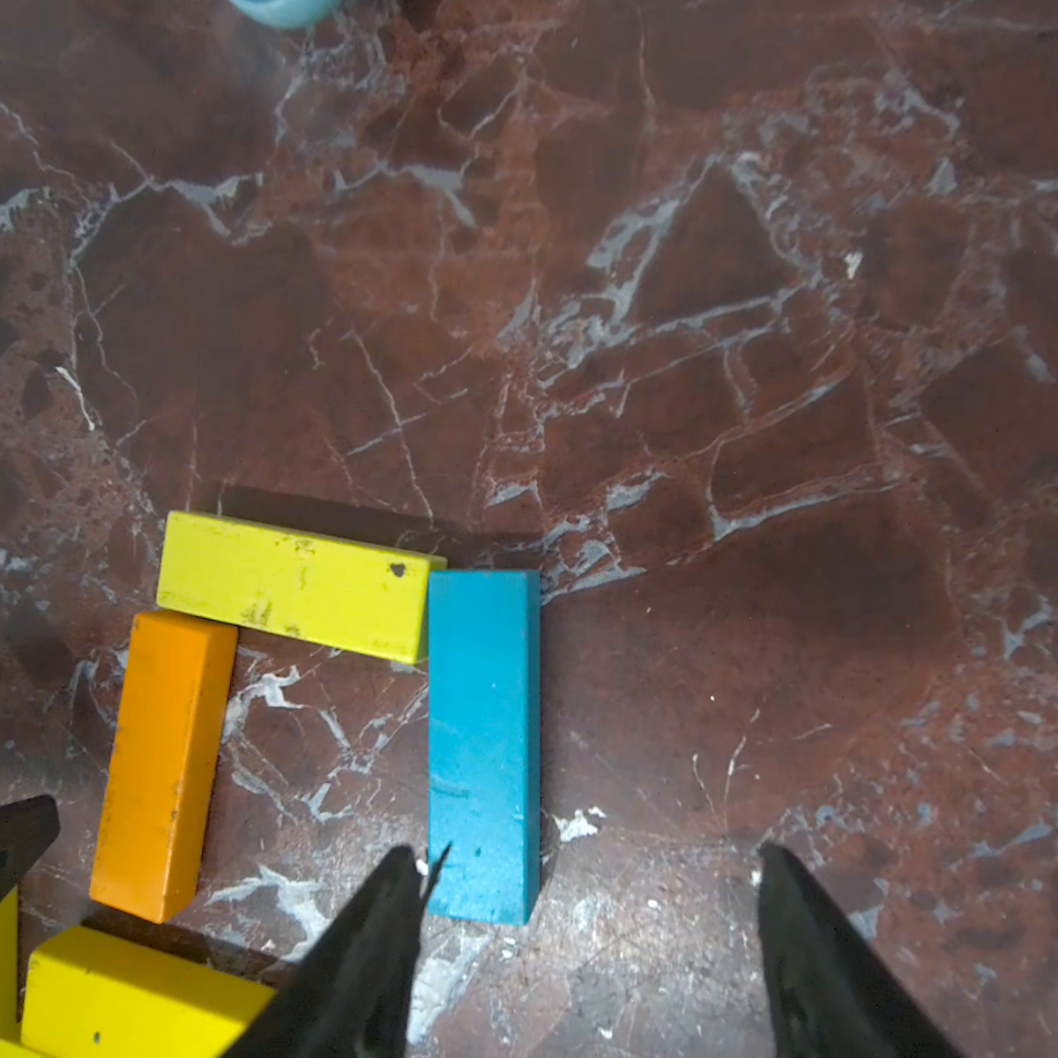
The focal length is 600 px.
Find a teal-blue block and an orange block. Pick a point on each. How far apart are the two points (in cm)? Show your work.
Teal-blue block: at (483, 607), depth: about 16.6 cm
Orange block: at (183, 648), depth: about 18.5 cm
Gap across the image: about 9.7 cm
Depth gap = 18.5 - 16.6 = 1.9 cm
Straight-line distance = sqrt(gap across the image^2 + depth gap^2) = sqrt(9.7^2 + 1.9^2) = 9.9 cm
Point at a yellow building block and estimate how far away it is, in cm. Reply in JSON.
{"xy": [336, 592], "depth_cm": 17.5}
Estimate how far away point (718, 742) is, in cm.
16.7
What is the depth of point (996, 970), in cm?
15.2
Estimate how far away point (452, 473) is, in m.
0.184
